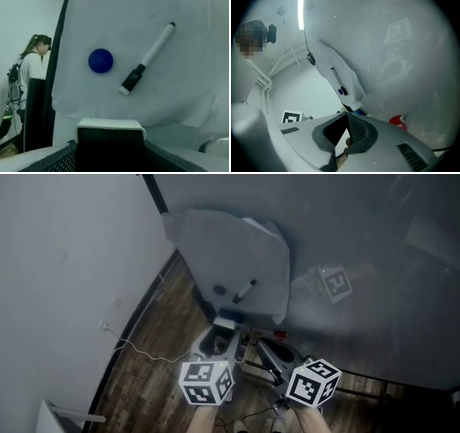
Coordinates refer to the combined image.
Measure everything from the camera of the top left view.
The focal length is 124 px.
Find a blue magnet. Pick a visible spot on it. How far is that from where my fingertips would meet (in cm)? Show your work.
Where the fingertips would meet: pixel (113, 138), depth ≈ 11.0 cm
Blue magnet: pixel (101, 61), depth ≈ 14.5 cm
Forward = object depth - fingertip depth = 14.5 - 11.0 = 3.5 cm
Right of the fingertips ≈ -1.2 cm
Down from the fingertips ≈ -7.7 cm
Total distance = √(forward² + right² + down²) = √(3.5² + (-1.2)² + (-7.7)²) = 8.5 cm
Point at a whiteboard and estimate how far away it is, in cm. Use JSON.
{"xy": [192, 10], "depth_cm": 14.4}
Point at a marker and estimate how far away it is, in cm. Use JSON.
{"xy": [148, 58], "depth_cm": 14.4}
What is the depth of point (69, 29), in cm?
14.8
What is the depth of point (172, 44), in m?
0.149
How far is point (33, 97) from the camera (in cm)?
14.4
